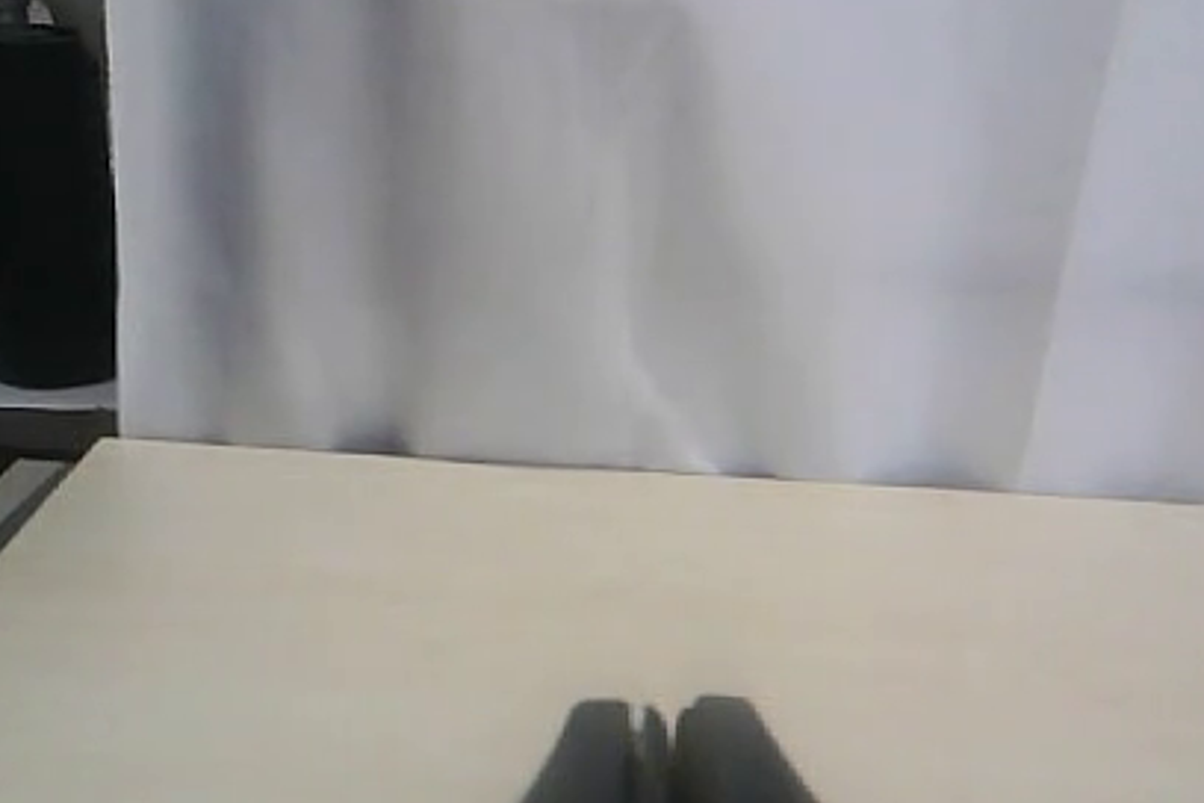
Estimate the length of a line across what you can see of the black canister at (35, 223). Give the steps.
Actual size ≈ 20.1 cm
Edges: (22, 27), (47, 387)
Size in pixels = √((47 − 22)² + (387 − 27)²) = 361 px
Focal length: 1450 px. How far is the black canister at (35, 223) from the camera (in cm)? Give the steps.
Depth = focal length × actual size / size in pixels = 1450 × 20.1 / 361 = 80.7 cm
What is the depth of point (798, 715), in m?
0.511
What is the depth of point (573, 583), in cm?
58.9
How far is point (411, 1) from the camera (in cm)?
59.6
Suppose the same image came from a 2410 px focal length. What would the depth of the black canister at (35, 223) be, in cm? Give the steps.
Depth = focal length × actual size / size in pixels = 2410 × 20.1 / 361 = 134.2 cm
